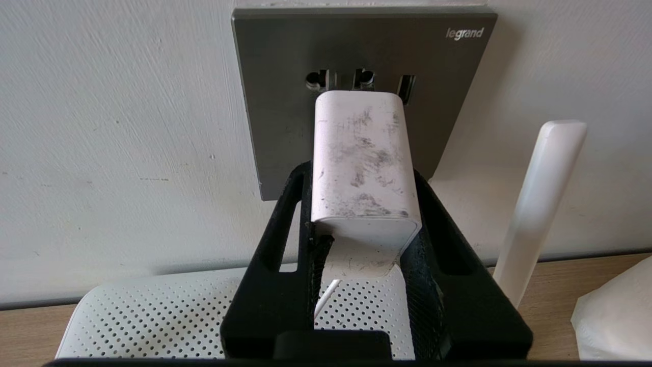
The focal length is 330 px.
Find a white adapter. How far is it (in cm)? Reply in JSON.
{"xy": [365, 202], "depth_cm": 9.2}
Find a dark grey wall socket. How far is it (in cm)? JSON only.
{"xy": [417, 45], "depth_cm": 11.6}
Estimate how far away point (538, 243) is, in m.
0.125
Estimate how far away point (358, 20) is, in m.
0.108
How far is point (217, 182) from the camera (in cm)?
17.0
